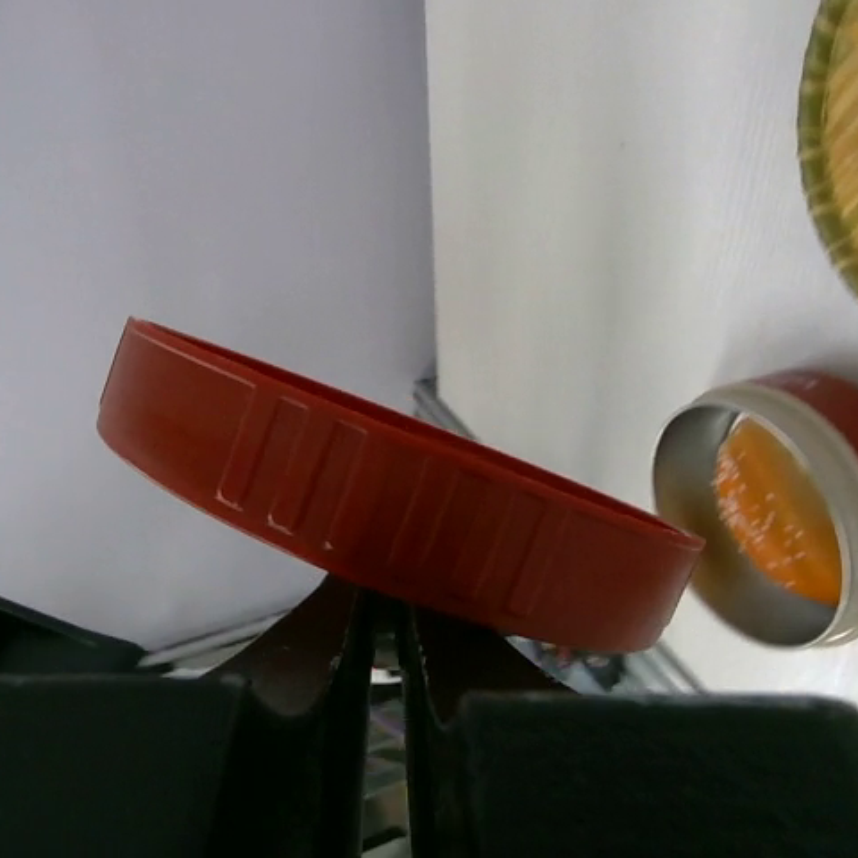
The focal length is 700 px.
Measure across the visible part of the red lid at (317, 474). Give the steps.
True size ≈ 9.6 cm
Opposite edges: (104, 392), (671, 612)
Size in the image = √((671 - 104)² + (612 - 392)²) = 608 px
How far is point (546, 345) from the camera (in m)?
0.520
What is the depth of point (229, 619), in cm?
90.0
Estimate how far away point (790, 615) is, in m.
0.312
